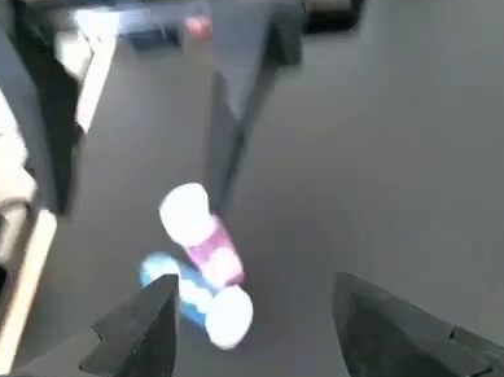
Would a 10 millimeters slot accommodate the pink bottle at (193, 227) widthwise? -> No
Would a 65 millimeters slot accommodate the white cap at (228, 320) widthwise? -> Yes
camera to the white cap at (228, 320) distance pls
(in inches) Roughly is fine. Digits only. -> 8
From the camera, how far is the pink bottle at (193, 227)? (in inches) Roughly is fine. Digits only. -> 7
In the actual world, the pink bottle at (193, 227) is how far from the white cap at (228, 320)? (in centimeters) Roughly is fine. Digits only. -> 5
